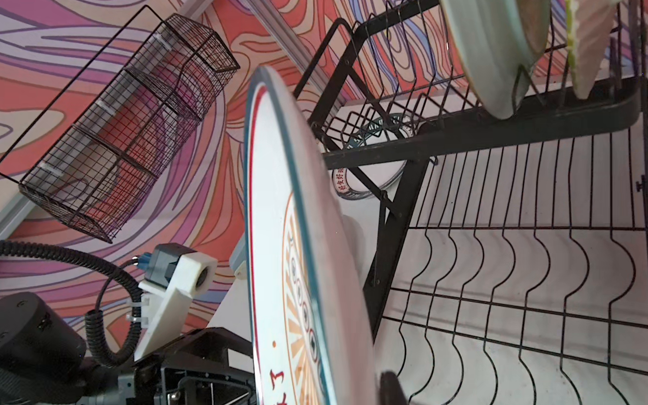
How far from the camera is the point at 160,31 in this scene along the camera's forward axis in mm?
662

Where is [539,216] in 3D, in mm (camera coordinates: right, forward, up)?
(250, 355, -15)

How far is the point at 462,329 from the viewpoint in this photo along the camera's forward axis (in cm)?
35.1

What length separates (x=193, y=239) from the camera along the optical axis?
0.779 m

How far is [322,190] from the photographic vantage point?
0.071 m

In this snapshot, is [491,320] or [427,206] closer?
[491,320]

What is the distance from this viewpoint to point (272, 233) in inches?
7.02

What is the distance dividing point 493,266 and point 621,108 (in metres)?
0.254

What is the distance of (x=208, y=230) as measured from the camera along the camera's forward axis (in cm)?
79.4

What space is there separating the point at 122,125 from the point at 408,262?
568mm

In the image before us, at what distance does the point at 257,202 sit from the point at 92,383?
22.1 centimetres

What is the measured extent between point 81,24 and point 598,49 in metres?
0.758

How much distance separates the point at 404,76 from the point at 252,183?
625 mm

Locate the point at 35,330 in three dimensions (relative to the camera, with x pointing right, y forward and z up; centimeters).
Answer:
(-20.6, 26.6, -8.7)

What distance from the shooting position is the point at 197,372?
27.0 cm

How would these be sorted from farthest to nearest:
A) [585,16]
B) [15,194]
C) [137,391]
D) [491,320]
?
[15,194] → [491,320] → [137,391] → [585,16]

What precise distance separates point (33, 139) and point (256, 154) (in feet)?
2.059

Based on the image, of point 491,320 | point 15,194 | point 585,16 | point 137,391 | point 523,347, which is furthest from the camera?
point 15,194

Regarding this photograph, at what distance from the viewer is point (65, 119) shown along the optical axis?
0.626 m

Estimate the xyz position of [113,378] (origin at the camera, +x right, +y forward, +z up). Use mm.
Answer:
(-162, 280, -128)

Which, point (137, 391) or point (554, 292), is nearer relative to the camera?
point (137, 391)

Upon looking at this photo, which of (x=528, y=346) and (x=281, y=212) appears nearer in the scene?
(x=281, y=212)

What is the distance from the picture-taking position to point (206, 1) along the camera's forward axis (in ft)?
2.318
